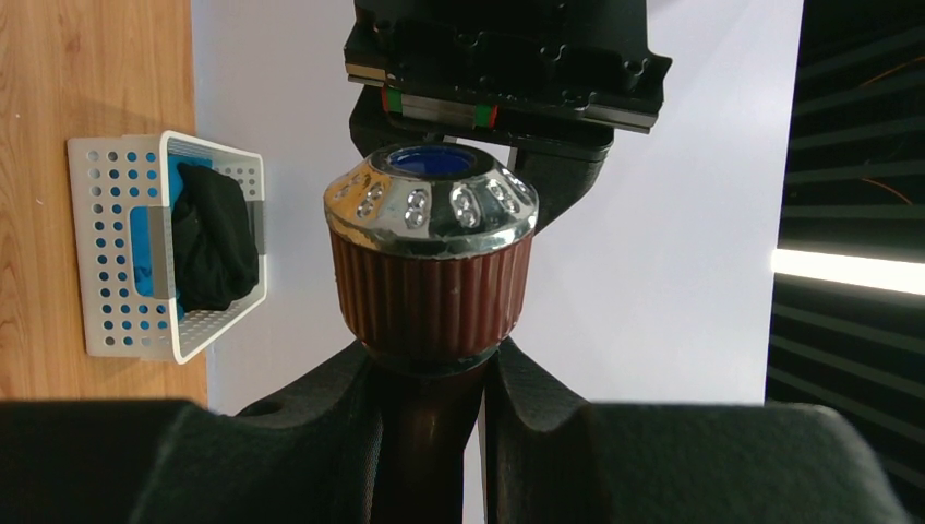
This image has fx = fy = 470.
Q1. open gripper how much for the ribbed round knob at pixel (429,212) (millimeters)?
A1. Around 34 millimeters across.

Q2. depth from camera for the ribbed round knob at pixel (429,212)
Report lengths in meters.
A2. Its depth is about 0.073 meters.

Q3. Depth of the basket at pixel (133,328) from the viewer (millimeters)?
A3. Roughly 414 millimeters from the viewpoint.

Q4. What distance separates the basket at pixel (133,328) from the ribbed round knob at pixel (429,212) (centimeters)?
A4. Somewhere around 44.9 centimeters.

